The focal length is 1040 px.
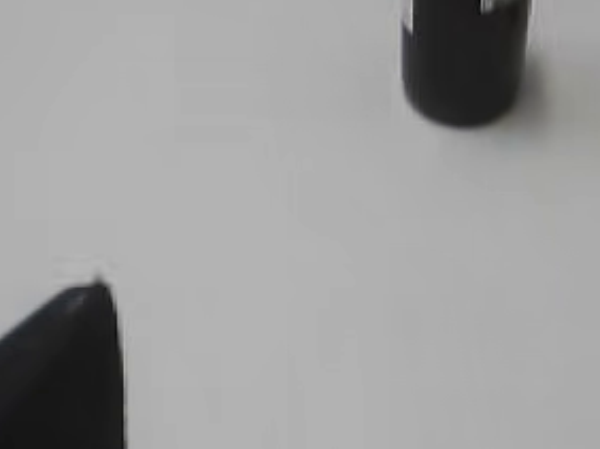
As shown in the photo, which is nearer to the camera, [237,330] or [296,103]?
[237,330]

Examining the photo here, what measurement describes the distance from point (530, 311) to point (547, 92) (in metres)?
0.14

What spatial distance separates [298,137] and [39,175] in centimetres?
12.3

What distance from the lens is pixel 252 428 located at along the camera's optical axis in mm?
418

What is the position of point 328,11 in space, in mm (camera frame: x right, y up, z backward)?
(15, 118, -575)

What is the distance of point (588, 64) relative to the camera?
537mm

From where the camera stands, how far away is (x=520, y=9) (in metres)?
0.46

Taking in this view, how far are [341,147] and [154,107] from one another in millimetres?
99

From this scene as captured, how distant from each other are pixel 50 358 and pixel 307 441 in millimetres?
318

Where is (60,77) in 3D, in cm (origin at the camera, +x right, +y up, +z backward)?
(-12.4, 7.7, -55.1)

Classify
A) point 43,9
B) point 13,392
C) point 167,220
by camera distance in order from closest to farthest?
point 13,392 < point 167,220 < point 43,9

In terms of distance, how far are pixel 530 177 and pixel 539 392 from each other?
0.372 feet

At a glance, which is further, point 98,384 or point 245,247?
point 245,247

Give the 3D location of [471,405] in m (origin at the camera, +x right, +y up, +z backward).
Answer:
(0.067, -0.070, -0.417)

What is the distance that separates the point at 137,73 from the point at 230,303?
0.16m

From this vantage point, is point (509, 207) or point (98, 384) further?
point (509, 207)

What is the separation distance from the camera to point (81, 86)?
0.55 metres

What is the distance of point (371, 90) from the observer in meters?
0.53

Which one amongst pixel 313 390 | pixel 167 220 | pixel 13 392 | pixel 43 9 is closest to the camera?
pixel 13 392

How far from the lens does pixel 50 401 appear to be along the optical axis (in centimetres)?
10.4

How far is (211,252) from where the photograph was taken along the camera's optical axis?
0.47 meters

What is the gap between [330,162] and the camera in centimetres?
50.2

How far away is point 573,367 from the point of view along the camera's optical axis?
42.4 cm
